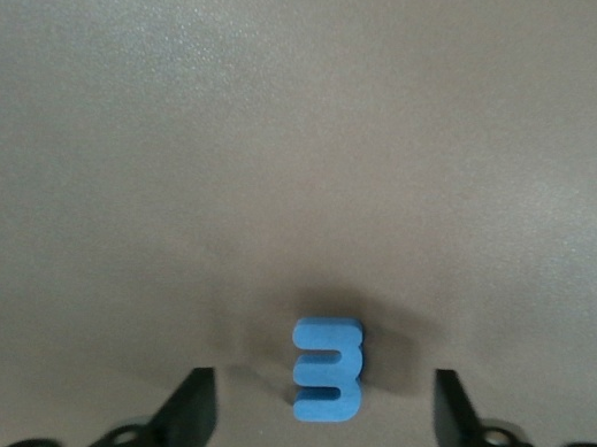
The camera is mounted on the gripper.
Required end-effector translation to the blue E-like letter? 0.2 centimeters to the right, 0.4 centimeters up and 0.6 centimeters back, gripper frame.
